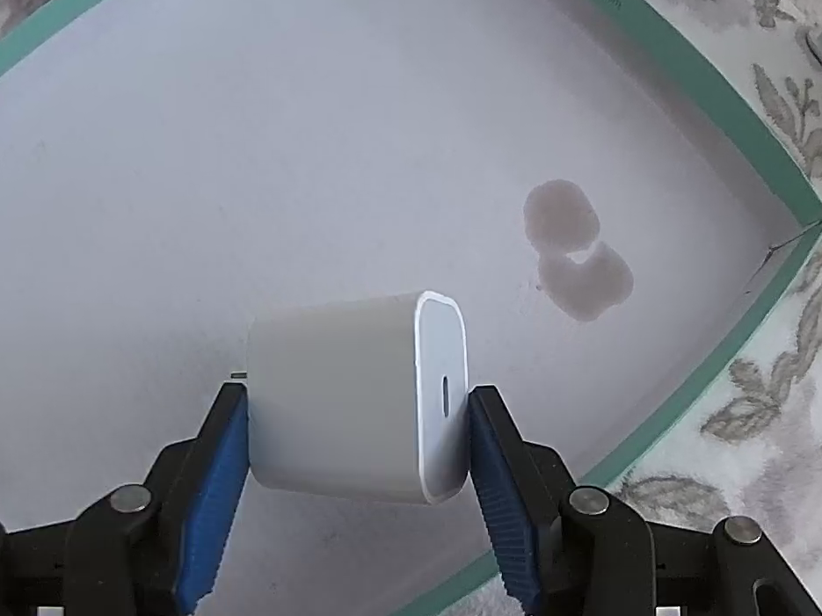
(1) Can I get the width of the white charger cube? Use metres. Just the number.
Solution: 0.05
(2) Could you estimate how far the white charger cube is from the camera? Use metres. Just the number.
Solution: 0.10
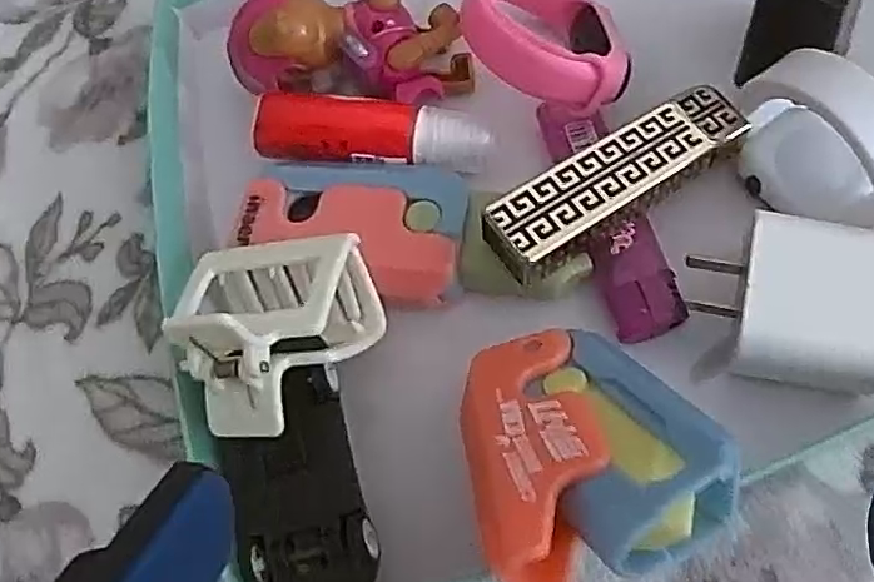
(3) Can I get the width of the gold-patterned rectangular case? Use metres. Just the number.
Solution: 0.02
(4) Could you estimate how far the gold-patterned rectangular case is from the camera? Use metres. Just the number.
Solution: 0.20
